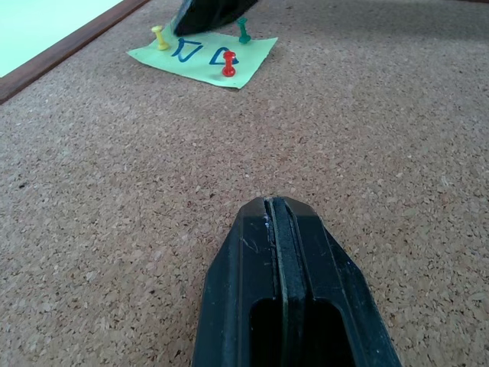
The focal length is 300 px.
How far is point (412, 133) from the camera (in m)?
0.135
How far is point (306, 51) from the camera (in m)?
0.183
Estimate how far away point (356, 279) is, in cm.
6.4
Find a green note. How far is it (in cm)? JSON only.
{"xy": [192, 56], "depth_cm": 18.5}
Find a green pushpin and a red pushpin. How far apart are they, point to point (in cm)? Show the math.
Green pushpin: at (245, 37), depth ≈ 19.0 cm
Red pushpin: at (228, 70), depth ≈ 17.0 cm
Gap in the image plane ≈ 3.1 cm
Depth gap = 19.0 - 17.0 = 2.0 cm
Total distance = sqrt(gap in the image plane^2 + depth gap^2) = sqrt(3.1^2 + 2.0^2) = 3.7 cm
